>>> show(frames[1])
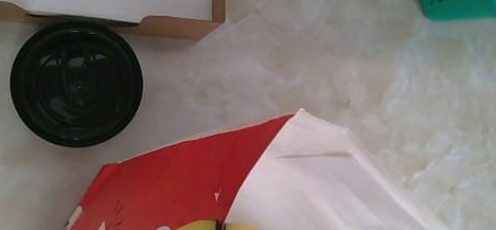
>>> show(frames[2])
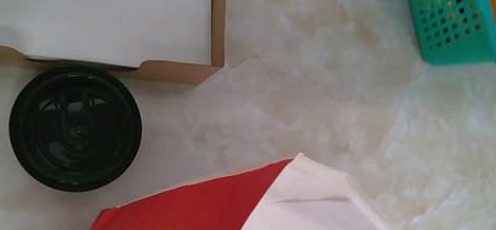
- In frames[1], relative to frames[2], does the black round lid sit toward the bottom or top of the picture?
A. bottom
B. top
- B
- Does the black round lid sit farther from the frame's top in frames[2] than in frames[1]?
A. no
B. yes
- B
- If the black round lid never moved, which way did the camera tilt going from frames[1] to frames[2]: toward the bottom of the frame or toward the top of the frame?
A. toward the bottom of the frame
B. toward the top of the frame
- B
